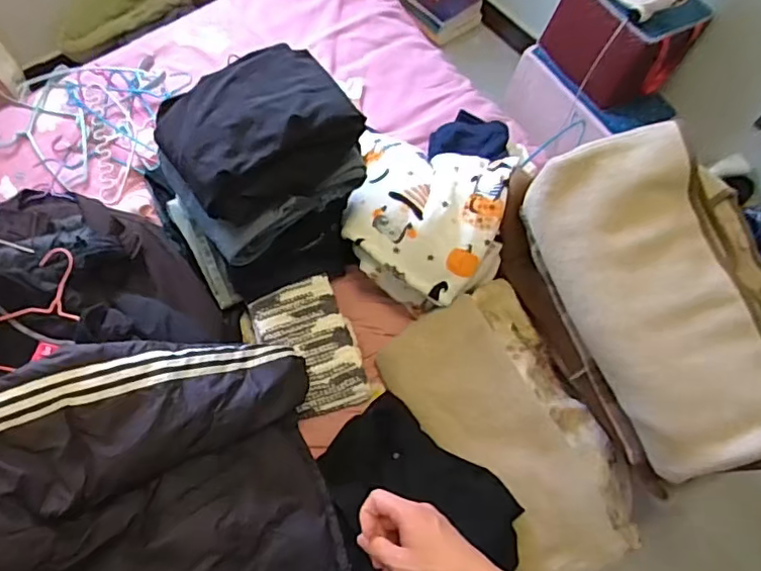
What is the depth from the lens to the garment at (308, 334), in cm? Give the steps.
Opposite edges: (278, 289), (337, 411)
Actual size across the view: about 25.5 cm
Size in the image = sqrt((337 - 278)^2 + (411 - 289)^2) = 136 px
Focal length: about 580 px
Depth = focal length * actual size / size in the image = 580 * 25.5 / 136 = 108.8 cm
